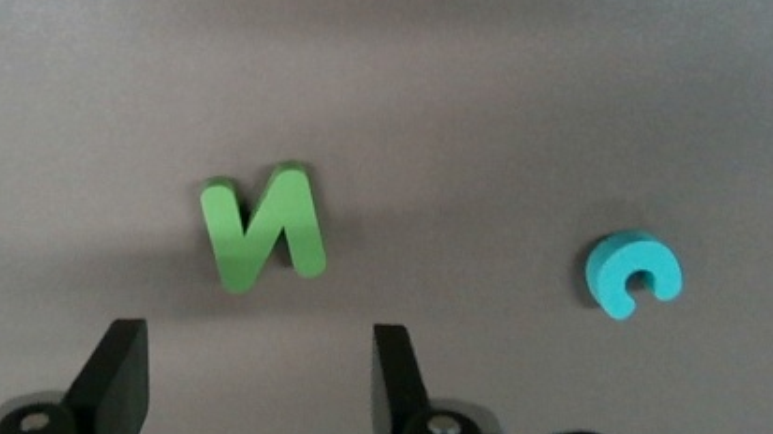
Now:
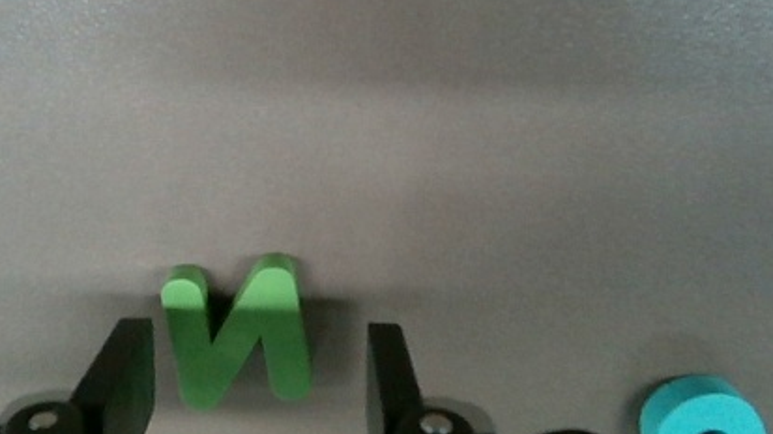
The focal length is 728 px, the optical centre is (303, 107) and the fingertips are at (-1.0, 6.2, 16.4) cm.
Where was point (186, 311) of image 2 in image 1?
[221, 211]
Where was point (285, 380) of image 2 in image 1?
[305, 261]
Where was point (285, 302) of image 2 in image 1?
[301, 199]
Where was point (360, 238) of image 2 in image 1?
[357, 143]
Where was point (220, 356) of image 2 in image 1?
[251, 246]
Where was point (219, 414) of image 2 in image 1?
[252, 293]
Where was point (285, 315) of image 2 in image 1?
[302, 209]
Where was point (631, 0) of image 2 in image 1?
out of view
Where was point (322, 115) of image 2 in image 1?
[321, 45]
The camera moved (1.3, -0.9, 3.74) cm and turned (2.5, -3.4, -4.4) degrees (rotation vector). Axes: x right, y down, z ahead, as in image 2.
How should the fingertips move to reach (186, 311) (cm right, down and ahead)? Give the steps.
Match in image 1: (221, 211)
Lens distortion: small
With the camera's turn undone = (221, 211) rotated by (-2.5, 3.4, 4.4) degrees = (255, 238)
Parallax in y = 238 - 311 = -73 px
Pixels from centre = 238 - 107 = 131 px
Depth = (focal length * move down - pixels from centre * move ahead) / parallax = (728 * (-0.9) - 131 * 3.74) / (-73) = (-655.2 - 489.94) / (-73) = -1145.14 / (-73) = 15.7 cm
Right of the camera = (x - centre x) * depth / focal length = (186 - 303) * 15.7 / 728 = -2.5 cm
Down from the camera = (y - centre y) * depth / focal length = (311 - 107) * 15.7 / 728 = 4.4 cm
Offset = (right, down, depth) - fingertips = (-2.5, 4.4, 15.7) - (-1.0, 6.2, 16.4) = (-1.5, -1.8, -0.7) cm
Would closing now pinch that exact spot? no
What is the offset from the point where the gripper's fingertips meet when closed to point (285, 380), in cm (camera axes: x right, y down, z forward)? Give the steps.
Match in image 1: (305, 261)
Lens distortion: small
With the camera's turn undone = (305, 261) rotated by (-2.5, 3.4, 4.4) degrees = (335, 296)
Parallax in y = 296 - 380 = -84 px
Pixels from centre = 296 - 107 = 189 px
Depth = (focal length * move down - pixels from centre * move ahead) / parallax = (728 * (-0.9) - 189 * 3.74) / (-84) = (-655.2 - 706.86) / (-84) = -1362.06 / (-84) = 16.2 cm
Right of the camera = (x - centre x) * depth / focal length = (285 - 303) * 16.2 / 728 = -0.4 cm
Down from the camera = (y - centre y) * depth / focal length = (380 - 107) * 16.2 / 728 = 6.1 cm
Offset = (right, down, depth) - fingertips = (-0.4, 6.1, 16.2) - (-1.0, 6.2, 16.4) = (0.6, -0.1, -0.2) cm
Would closing now pinch that exact spot? yes
